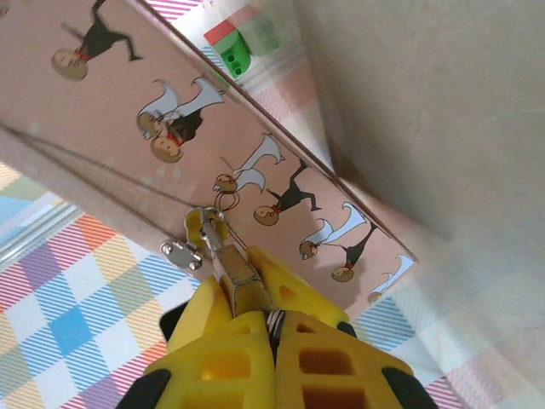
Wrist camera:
[INFO] depth order the green cube @ (245, 48) vs the key @ (237, 273) - farther: the green cube
[INFO] the point at (129, 273) distance from viewpoint: 76.3 centimeters
[INFO] dist the green cube @ (245, 48) to the point at (327, 318): 33.6 centimeters
[INFO] larger camera distance the point at (16, 204) or the point at (330, 222): the point at (16, 204)
[INFO] line length the point at (34, 330) to the point at (171, 99): 88.8 centimeters
